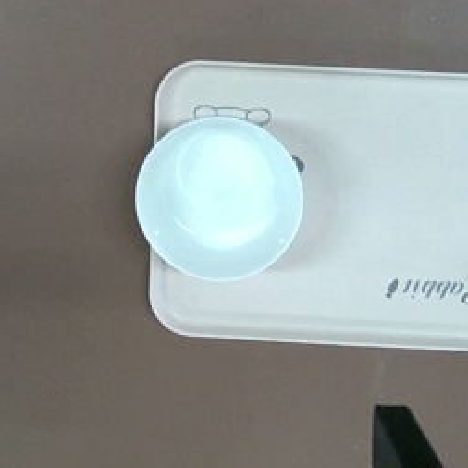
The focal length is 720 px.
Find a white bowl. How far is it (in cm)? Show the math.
Location: (217, 198)
Opposite edges: (135, 198), (302, 198)
Span in pixels = 302 - 135 = 167 px
True span ≈ 12.0 cm
Distance = focal length × true span / span in pixels = 720 × 12.0 / 167 = 51.7 cm
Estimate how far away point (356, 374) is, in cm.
58.3
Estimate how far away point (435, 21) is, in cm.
53.9
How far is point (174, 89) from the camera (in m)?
0.55
